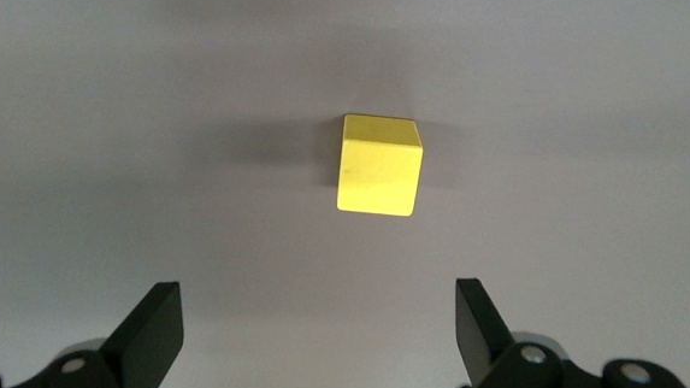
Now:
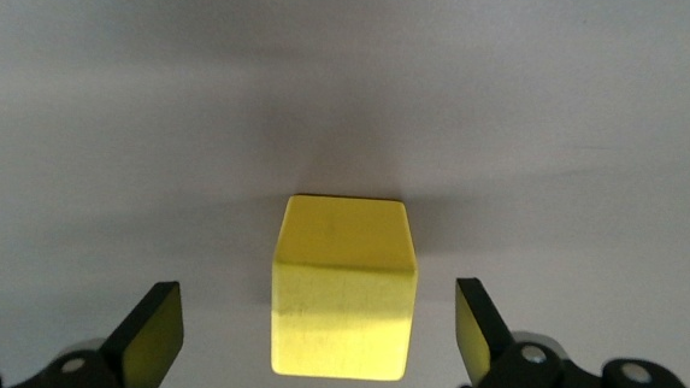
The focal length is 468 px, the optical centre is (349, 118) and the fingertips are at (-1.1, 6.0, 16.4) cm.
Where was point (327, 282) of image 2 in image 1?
[373, 153]
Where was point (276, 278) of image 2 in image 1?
[344, 149]
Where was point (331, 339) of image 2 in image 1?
[372, 188]
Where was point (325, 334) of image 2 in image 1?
[369, 184]
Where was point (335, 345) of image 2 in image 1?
[374, 192]
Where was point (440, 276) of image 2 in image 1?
[434, 171]
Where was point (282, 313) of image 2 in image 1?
[346, 171]
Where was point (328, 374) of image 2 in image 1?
[368, 210]
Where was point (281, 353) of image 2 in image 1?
[343, 196]
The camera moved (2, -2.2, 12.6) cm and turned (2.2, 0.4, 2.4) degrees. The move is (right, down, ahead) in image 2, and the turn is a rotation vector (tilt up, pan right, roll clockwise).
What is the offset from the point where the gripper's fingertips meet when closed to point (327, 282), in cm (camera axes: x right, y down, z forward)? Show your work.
Same point in image 1: (373, 153)
Lens distortion: small
With the camera's turn undone = (373, 153) rotated by (-2.2, -0.4, -2.4) degrees = (372, 170)
Shift in y = 170 - 282 = -112 px
Pixels from centre = 170 - 118 = 52 px
Depth = (focal length · move down - pixels from centre · move ahead) / shift = (468 · (-2.2) - 52 · 12.6) / (-112) = (-1029.6 - 655.2) / (-112) = -1684.8 / (-112) = 15.0 cm
Right of the camera = (x - centre x) · depth / focal length = (327 - 349) · 15.0 / 468 = -0.7 cm
Down from the camera = (y - centre y) · depth / focal length = (282 - 118) · 15.0 / 468 = 5.3 cm
Offset = (right, down, depth) - fingertips = (-0.7, 5.3, 15.0) - (-1.1, 6.0, 16.4) = (0.4, -0.7, -1.4) cm
Between the fingers? yes
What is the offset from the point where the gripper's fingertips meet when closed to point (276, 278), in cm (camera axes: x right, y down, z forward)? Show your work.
Same point in image 1: (344, 149)
Lens distortion: small
With the camera's turn undone = (344, 149) rotated by (-2.2, -0.4, -2.4) degrees = (342, 167)
Shift in y = 167 - 278 = -111 px
Pixels from centre = 167 - 118 = 49 px
Depth = (focal length · move down - pixels from centre · move ahead) / shift = (468 · (-2.2) - 49 · 12.6) / (-111) = (-1029.6 - 617.4) / (-111) = -1647 / (-111) = 14.8 cm
Right of the camera = (x - centre x) · depth / focal length = (276 - 349) · 14.8 / 468 = -2.3 cm
Down from the camera = (y - centre y) · depth / focal length = (278 - 118) · 14.8 / 468 = 5.1 cm
Offset = (right, down, depth) - fingertips = (-2.3, 5.1, 14.8) - (-1.1, 6.0, 16.4) = (-1.2, -0.9, -1.6) cm
Between the fingers? maybe
